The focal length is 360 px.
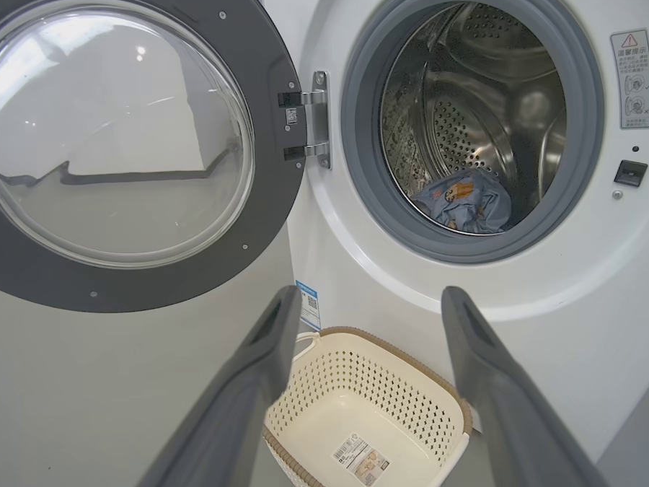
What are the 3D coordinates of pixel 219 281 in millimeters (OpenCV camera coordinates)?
(-149, 53, 519)

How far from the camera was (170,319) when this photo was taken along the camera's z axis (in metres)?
0.820

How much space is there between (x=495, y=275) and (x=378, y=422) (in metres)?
0.315

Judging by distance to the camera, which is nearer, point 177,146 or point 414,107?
point 177,146

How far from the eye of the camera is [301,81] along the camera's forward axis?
48.0 cm

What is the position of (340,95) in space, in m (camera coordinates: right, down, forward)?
(0.020, -0.199, 0.468)

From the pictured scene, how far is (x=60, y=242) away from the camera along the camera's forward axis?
0.391 meters

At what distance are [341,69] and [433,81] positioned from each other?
0.275 meters

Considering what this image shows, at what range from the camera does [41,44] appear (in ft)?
1.046

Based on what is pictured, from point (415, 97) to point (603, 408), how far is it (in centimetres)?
56.7

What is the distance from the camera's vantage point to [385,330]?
56.9cm

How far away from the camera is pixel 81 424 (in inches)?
23.70

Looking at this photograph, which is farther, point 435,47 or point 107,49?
point 435,47

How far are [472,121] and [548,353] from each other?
43.8 centimetres

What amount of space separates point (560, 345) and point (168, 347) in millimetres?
694

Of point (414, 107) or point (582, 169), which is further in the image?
point (414, 107)

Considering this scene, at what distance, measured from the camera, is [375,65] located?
43.0 cm

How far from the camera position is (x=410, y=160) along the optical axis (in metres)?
0.678

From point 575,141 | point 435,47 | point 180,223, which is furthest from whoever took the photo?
point 435,47

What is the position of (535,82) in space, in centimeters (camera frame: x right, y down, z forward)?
(34.8, -26.7, 54.4)

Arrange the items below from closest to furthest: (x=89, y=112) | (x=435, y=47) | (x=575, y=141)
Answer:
(x=575, y=141), (x=89, y=112), (x=435, y=47)

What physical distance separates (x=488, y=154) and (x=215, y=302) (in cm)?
68.2

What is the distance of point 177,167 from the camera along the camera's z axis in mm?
412
